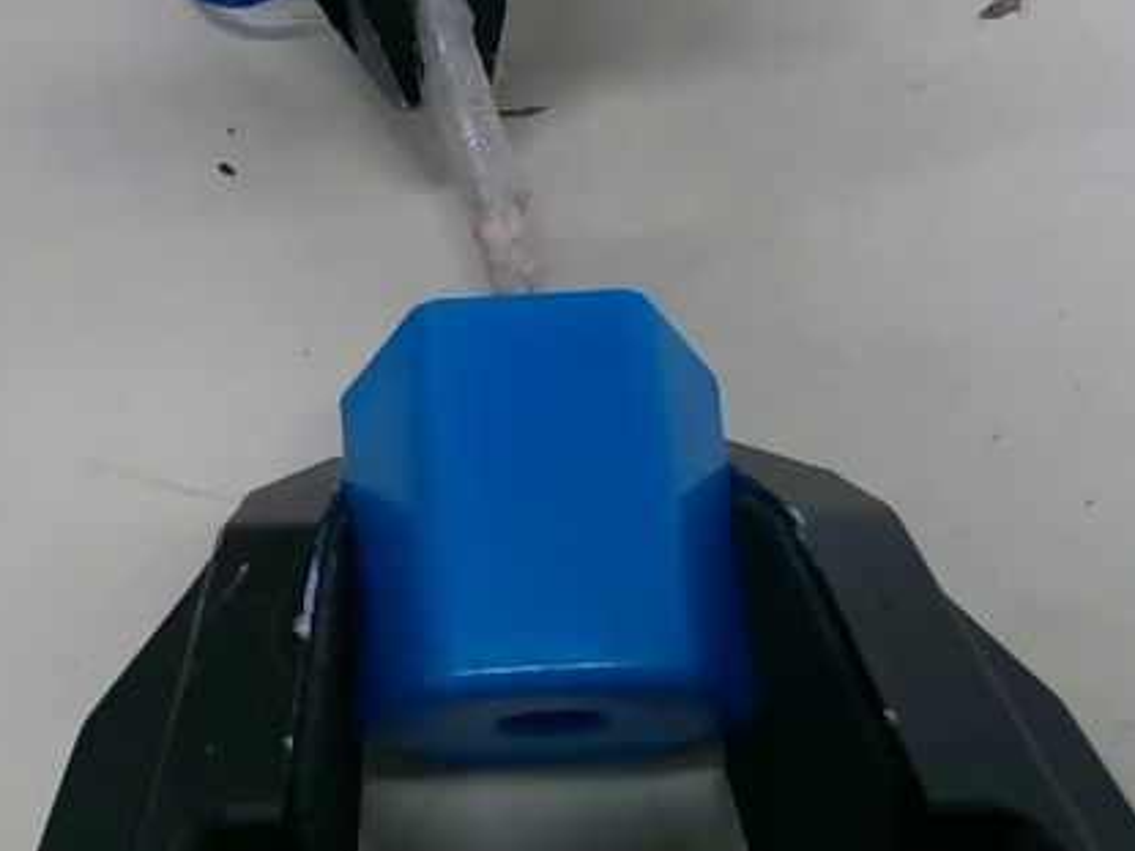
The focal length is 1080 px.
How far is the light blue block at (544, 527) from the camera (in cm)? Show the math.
Real size: about 2.8 cm
Endpoints: (355, 541), (726, 514)
Apparent size = sqrt((726 - 355)^2 + (541 - 514)^2) = 372 px
Distance = focal length * real size / apparent size = 1080 * 2.8 / 372 = 8.1 cm
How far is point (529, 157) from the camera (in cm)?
12.1
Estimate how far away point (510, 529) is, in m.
0.07
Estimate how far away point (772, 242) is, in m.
0.11
